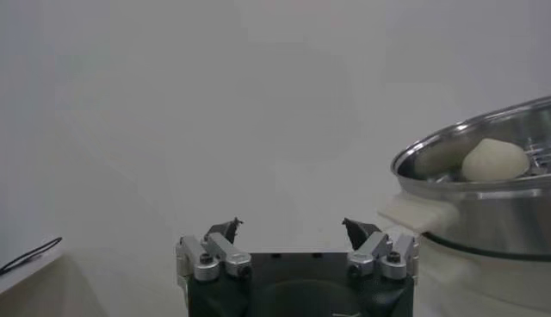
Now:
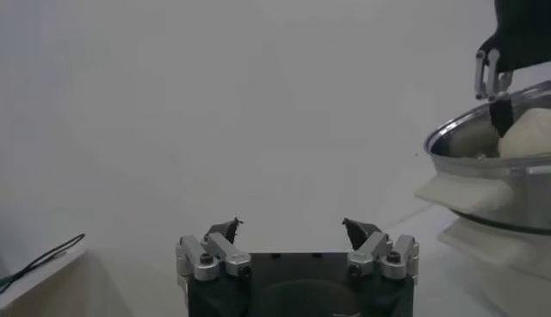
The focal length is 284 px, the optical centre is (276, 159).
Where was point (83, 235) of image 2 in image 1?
[61, 239]
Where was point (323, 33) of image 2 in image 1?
[306, 48]
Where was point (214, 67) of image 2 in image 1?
[199, 77]
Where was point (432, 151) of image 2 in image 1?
[398, 171]
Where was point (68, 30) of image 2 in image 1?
[54, 35]
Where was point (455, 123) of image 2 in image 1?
[421, 144]
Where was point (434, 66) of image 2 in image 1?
[412, 85]
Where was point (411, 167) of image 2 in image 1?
[389, 181]
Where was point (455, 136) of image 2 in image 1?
[420, 157]
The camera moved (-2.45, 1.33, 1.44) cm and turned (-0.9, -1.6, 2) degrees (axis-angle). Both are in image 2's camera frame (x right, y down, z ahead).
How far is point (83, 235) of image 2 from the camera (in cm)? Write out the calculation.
In image 1: (61, 239)
Lens distortion: small
Corrected for the turn = (61, 239) rotated by (0.9, 1.6, -2) degrees = (77, 240)
Disparity in x = 77 - 83 = -6 px, too small to triangulate
Estimated depth ≈ 61.2 cm
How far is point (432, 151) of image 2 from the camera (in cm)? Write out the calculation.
In image 1: (398, 171)
Lens distortion: small
Corrected for the turn = (398, 171) rotated by (0.9, 1.6, -2) degrees = (408, 162)
Disparity in x = 408 - 432 = -24 px
Pixels from centre = 408 - 276 = 132 px
Depth = (focal length * move right - pixels from centre * move ahead) / disparity = (284 * (-2.45) - 132 * 1.44) / (-24) = (-695.8 - 190.08) / (-24) = -885.88 / (-24) = 36.9 cm
